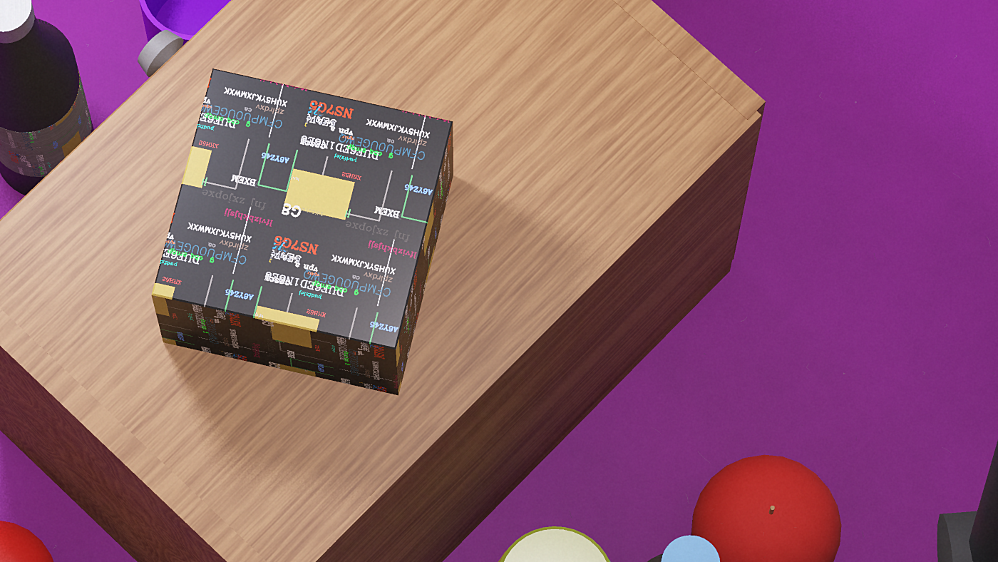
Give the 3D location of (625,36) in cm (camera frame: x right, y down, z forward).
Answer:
(6.6, -12.7, 210.8)

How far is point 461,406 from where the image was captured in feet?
6.712

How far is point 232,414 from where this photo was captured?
2.044 meters

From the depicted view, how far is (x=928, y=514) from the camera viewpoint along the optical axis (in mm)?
2303

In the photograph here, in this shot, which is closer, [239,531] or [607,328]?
[239,531]

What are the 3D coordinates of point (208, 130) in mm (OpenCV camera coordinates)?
(-144, -74, 2003)

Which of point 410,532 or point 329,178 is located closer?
point 329,178

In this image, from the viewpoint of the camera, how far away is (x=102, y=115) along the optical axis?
2.372 m

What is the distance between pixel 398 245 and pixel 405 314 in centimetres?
3.4

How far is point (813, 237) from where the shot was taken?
235.3 centimetres

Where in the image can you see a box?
(304, 231)

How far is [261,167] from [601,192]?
19.0 cm

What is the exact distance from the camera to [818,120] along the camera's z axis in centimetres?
237.5

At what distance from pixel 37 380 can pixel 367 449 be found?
17.1 cm

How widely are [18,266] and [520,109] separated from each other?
0.271 meters

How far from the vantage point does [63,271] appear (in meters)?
2.066

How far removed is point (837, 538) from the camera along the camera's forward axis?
2245 millimetres
